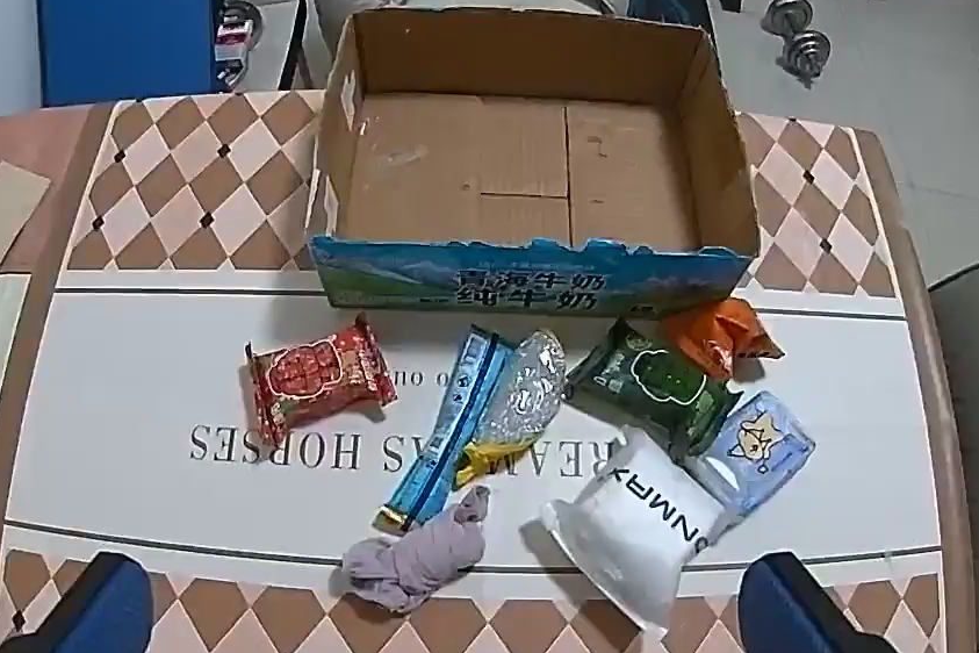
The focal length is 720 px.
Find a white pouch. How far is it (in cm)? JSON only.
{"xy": [642, 521], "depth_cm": 43.0}
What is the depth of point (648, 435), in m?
0.51
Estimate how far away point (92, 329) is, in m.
0.55
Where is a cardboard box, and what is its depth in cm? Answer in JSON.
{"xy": [499, 158], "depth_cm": 59.9}
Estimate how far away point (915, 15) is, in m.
1.70
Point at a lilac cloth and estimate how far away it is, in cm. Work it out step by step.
Position in the image: (390, 573)
Edges: (350, 593), (483, 528)
Apparent size = √((483 - 350)² + (593 - 528)²) = 148 px
True size ≈ 10.1 cm
Depth = focal length · true size / apparent size = 720 · 10.1 / 148 = 49.1 cm
